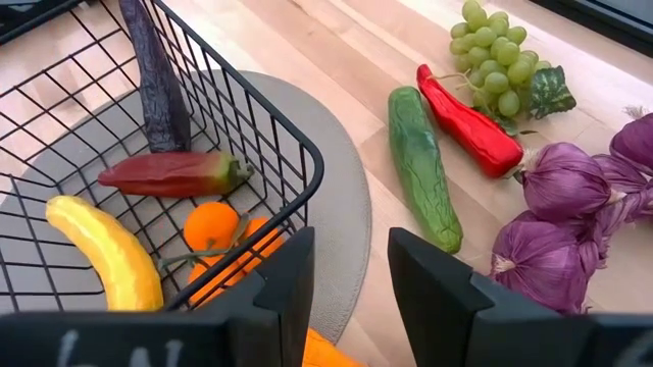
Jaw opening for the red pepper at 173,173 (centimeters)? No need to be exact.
Approximately 4cm

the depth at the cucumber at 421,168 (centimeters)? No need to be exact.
Approximately 27cm

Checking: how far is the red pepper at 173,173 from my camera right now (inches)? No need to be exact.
Approximately 11in

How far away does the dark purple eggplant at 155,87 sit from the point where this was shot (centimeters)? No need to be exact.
Approximately 29cm

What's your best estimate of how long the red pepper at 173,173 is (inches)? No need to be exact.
Approximately 5in

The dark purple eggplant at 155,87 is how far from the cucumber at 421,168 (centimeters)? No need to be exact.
Approximately 24cm

